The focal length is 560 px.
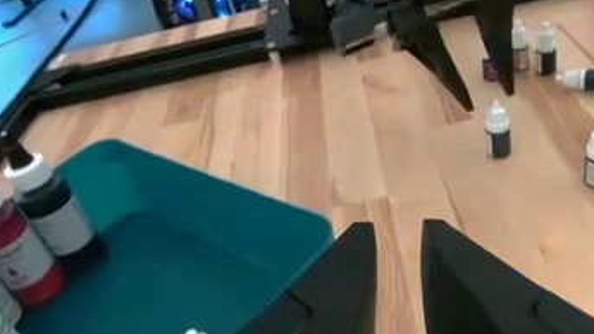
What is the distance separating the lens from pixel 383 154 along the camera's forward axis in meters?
0.468

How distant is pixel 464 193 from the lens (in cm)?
40.3

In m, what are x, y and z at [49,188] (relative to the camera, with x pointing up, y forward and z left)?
(-0.014, 0.403, 0.170)

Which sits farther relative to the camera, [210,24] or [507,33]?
[210,24]

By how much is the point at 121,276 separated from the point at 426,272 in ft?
1.219

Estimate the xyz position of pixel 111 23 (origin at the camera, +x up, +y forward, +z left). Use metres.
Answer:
(0.870, 3.450, 1.112)

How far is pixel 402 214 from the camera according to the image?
403 millimetres

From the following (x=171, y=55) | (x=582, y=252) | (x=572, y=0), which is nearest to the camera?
(x=582, y=252)

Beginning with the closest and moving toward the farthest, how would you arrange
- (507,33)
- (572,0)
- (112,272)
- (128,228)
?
1. (507,33)
2. (112,272)
3. (128,228)
4. (572,0)

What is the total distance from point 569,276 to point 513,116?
0.180 m

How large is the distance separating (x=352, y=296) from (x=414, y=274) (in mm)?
295

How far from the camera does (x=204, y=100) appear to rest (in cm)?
63.5

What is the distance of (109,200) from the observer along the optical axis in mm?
479

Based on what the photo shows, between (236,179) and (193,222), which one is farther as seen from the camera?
(236,179)

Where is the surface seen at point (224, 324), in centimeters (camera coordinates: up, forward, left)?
(-10.0, 36.5, 4.5)

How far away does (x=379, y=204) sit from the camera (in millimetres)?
419

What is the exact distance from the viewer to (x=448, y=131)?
0.469m

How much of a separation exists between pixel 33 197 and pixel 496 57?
0.340 meters

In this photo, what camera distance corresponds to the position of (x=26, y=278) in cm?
40.8

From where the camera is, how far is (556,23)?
22.75 inches

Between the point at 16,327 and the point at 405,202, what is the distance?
290mm

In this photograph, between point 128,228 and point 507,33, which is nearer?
point 507,33

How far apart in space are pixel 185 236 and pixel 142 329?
0.087 meters
